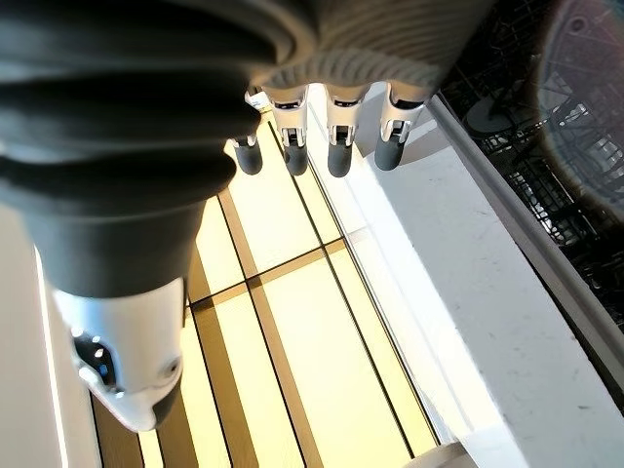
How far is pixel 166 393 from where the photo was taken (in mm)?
88

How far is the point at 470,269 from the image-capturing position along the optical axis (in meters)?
0.107

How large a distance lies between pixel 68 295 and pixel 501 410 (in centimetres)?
12.6

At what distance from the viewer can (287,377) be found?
0.843 meters

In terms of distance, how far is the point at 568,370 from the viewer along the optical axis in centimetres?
10.3

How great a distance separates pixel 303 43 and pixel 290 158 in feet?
0.343

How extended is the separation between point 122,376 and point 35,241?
0.038m

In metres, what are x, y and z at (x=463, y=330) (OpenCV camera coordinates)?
(0.055, 0.027, 0.103)

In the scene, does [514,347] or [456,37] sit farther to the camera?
[514,347]

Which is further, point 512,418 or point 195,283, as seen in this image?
point 195,283

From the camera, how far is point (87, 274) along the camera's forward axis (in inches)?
2.48

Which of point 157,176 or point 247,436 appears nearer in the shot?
point 157,176

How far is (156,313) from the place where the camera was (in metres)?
0.074

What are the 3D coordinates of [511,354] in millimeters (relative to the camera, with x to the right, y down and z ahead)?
(69, 34, 100)

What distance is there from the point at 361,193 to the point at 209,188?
10.0 centimetres

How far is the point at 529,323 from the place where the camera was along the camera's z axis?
0.337ft

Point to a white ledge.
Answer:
[478,283]

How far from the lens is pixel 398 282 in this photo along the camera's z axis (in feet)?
0.473
